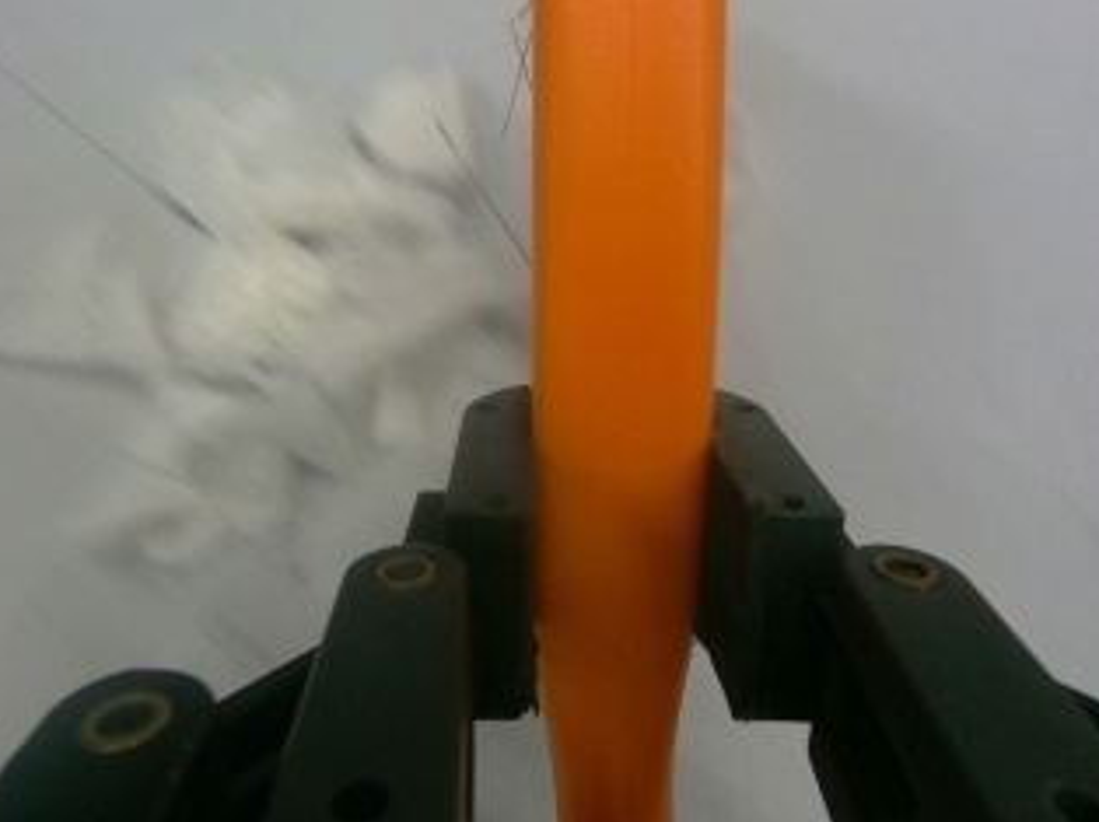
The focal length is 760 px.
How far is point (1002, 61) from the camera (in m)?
0.20
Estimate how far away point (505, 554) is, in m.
0.08
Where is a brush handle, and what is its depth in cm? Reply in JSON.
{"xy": [628, 341], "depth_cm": 8.7}
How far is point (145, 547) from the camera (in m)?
0.17
